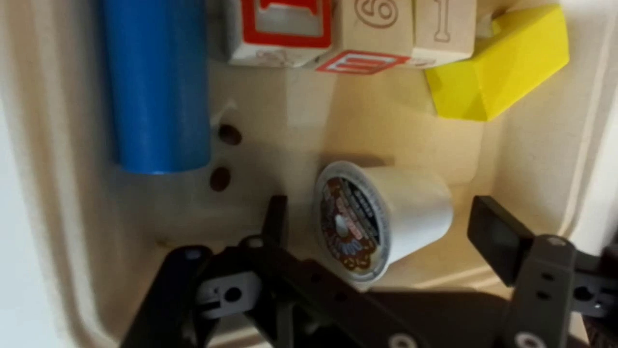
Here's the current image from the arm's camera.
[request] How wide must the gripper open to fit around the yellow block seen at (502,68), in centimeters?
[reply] 3.3 centimeters
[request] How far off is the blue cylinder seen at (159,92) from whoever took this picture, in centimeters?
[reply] 10.9 centimeters
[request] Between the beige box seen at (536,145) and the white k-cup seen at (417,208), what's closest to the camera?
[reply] the white k-cup
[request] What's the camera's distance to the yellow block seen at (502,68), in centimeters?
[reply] 15.4 centimeters
